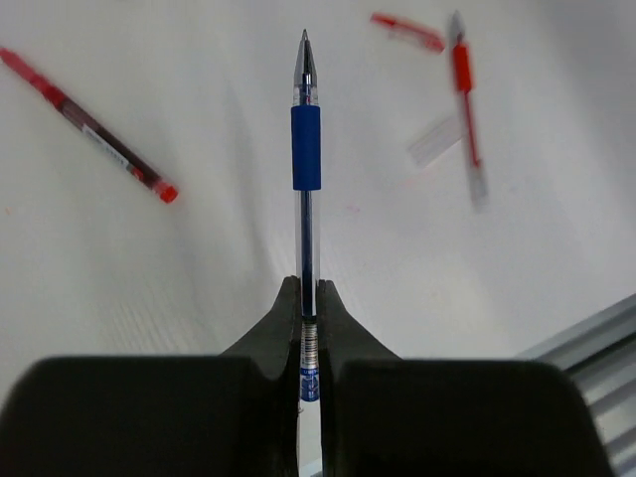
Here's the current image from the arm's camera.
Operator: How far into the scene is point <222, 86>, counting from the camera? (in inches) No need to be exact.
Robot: 9 inches
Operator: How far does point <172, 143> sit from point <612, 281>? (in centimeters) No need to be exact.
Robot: 31 centimeters
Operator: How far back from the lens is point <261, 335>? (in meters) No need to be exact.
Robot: 0.09 meters
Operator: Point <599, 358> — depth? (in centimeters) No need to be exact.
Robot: 27 centimeters
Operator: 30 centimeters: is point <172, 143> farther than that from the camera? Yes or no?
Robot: No
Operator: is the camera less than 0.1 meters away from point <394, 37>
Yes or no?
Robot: No
